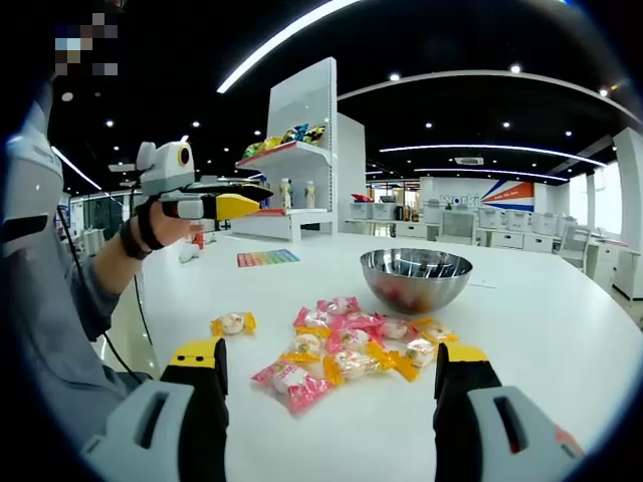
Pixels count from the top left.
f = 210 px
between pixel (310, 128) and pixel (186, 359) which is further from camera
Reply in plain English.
I'd go with pixel (310, 128).
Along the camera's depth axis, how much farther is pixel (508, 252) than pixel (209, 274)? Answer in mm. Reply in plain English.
Around 190 mm deeper.
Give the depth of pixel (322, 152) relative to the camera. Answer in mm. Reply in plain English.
I'd estimate 1182 mm.
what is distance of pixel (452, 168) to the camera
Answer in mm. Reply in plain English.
It's about 5382 mm away.
